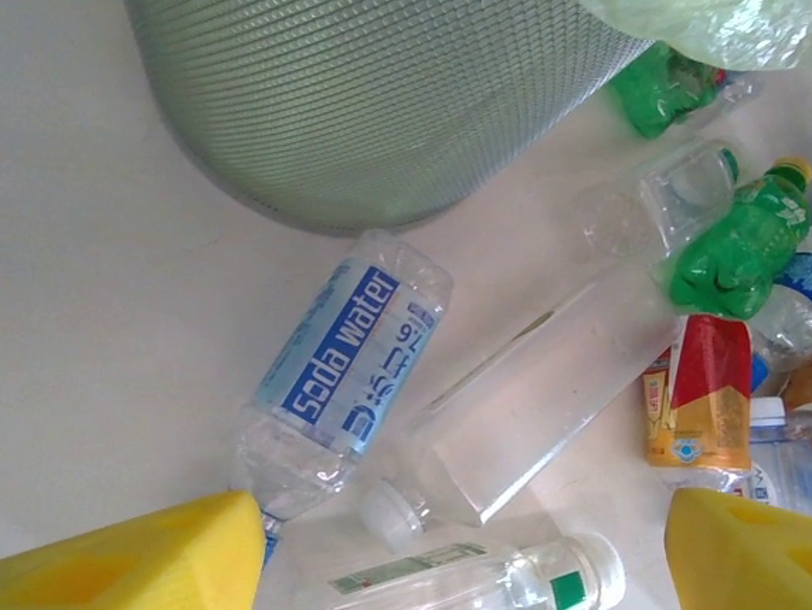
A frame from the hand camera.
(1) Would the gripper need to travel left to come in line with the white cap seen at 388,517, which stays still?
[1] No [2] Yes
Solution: [2] Yes
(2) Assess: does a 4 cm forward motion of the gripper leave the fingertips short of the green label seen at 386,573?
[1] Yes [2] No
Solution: [1] Yes
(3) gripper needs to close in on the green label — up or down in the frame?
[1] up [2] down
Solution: [2] down
